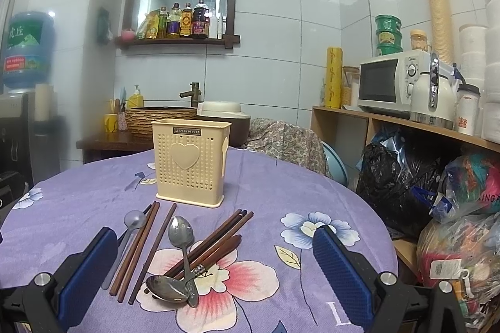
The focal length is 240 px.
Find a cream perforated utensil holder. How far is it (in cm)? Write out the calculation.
Pixel: (189, 149)
Edge pixels: (155, 159), (225, 165)
Span in the image = √((225 − 155)² + (165 − 159)²) = 70 px
Physical span ≈ 13.5 cm
Depth = focal length × physical span ÷ span in the image = 240 × 13.5 ÷ 70 = 46.3 cm
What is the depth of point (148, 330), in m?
0.181
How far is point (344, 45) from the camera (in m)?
1.275
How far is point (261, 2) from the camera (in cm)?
127.2
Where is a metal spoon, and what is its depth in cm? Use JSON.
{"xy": [135, 217], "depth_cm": 35.8}
